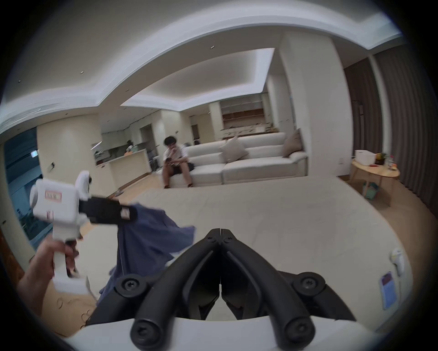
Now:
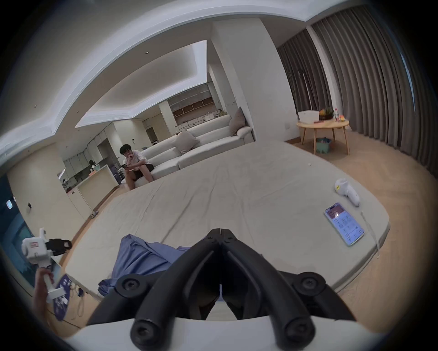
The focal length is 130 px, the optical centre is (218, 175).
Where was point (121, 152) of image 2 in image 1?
[165, 143]
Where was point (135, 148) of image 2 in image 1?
[179, 142]
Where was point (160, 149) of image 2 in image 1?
[205, 150]
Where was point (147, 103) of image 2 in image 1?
[198, 100]
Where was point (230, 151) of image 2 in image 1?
[292, 180]
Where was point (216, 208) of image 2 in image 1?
[287, 259]
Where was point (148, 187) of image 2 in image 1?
[191, 193]
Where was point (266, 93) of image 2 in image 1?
[329, 122]
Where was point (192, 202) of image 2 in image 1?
[255, 241]
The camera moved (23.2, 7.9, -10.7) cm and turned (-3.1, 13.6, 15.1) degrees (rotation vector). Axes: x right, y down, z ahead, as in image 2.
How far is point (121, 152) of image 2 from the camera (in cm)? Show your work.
Same point in image 1: (165, 143)
Lens distortion: too large to triangulate
Depth by eye: about 191.8 cm
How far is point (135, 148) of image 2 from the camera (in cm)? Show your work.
Same point in image 1: (179, 142)
Lens distortion: too large to triangulate
Depth by eye: about 499.8 cm
